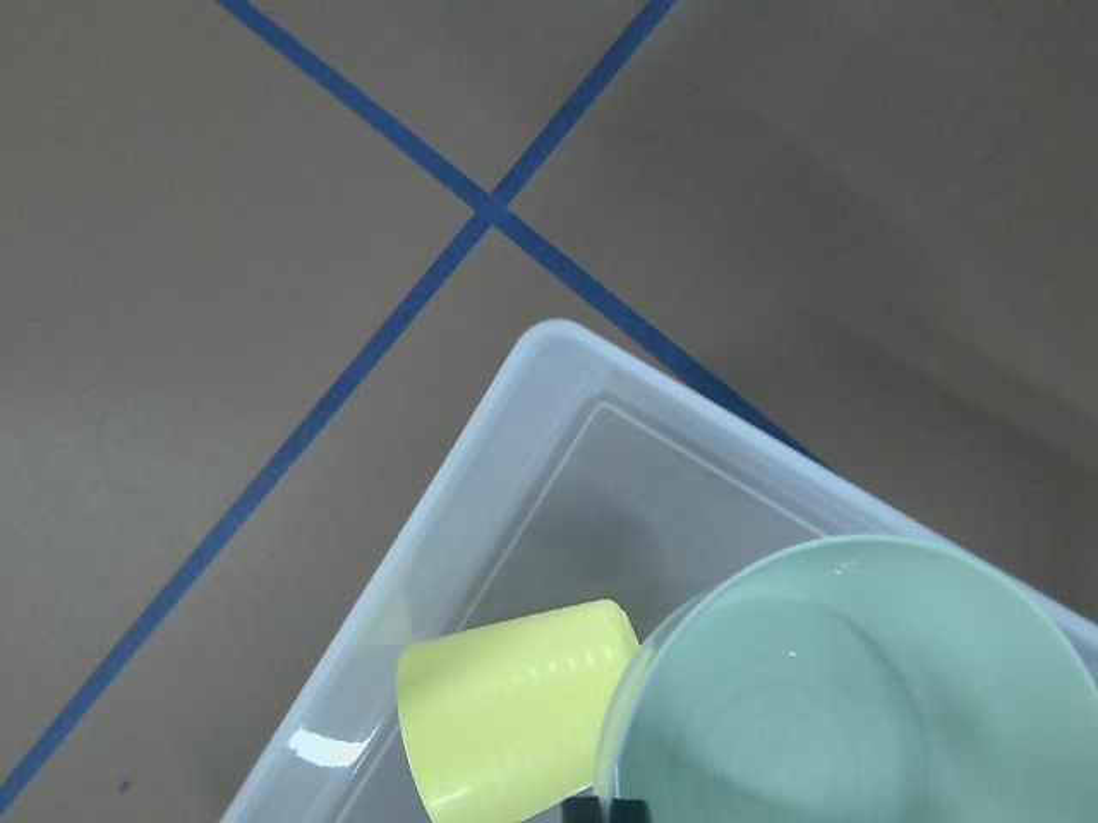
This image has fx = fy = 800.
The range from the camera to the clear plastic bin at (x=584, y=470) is 33.9 centimeters.
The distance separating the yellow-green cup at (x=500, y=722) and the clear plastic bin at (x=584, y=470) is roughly 11.1 centimeters.
